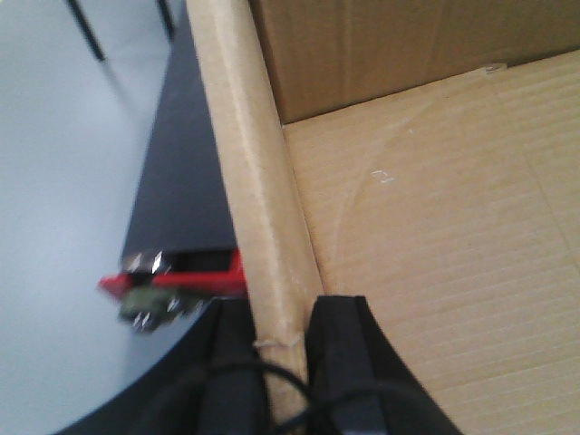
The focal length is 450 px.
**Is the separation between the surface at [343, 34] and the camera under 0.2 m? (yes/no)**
no

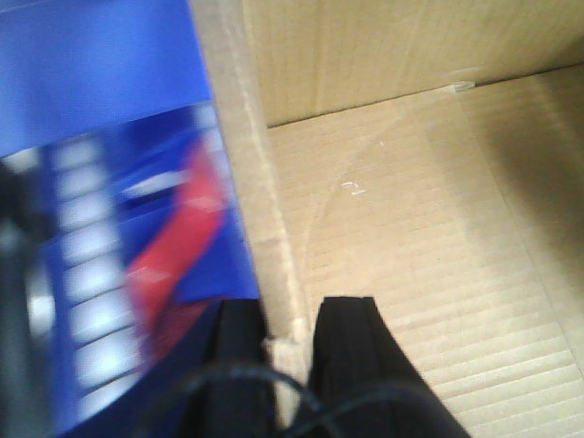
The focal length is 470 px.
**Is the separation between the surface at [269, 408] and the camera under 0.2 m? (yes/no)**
yes

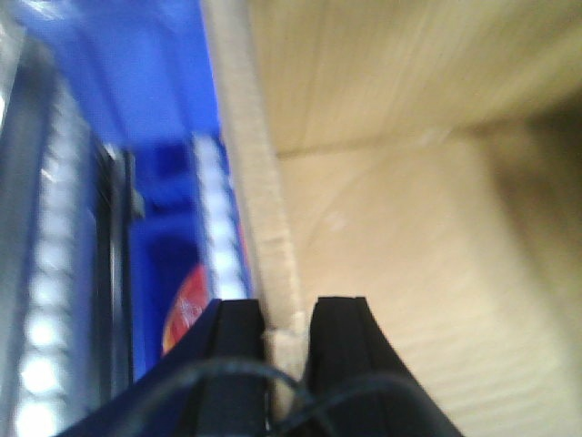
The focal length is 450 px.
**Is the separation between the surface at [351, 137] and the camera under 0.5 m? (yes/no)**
yes

